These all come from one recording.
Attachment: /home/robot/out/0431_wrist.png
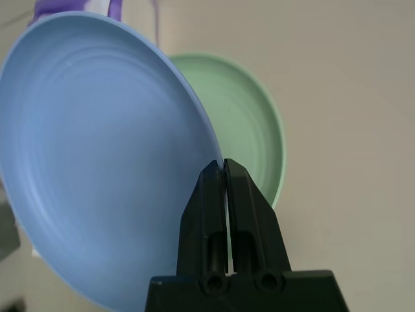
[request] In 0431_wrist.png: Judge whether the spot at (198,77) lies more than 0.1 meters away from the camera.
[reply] Yes
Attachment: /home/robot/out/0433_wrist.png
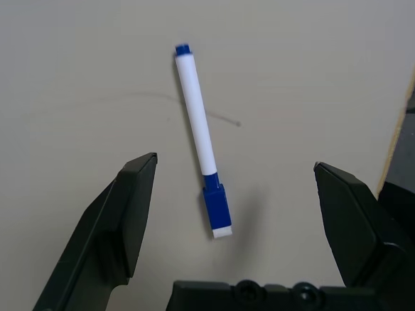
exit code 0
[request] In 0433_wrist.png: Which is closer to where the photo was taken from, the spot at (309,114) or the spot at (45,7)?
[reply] The spot at (45,7)
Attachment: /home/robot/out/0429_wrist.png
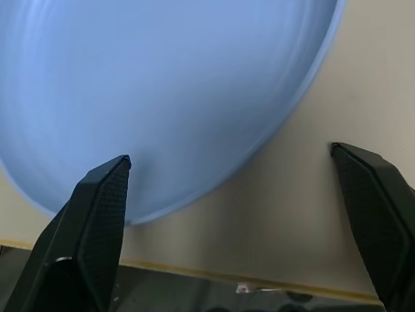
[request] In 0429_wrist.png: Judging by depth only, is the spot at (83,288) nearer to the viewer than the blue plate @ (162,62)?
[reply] Yes
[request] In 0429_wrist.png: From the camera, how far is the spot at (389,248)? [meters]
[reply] Approximately 0.089 meters
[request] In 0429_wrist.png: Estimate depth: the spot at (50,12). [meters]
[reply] Approximately 0.224 meters
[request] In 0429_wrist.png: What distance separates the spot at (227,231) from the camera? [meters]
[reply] Approximately 0.150 meters
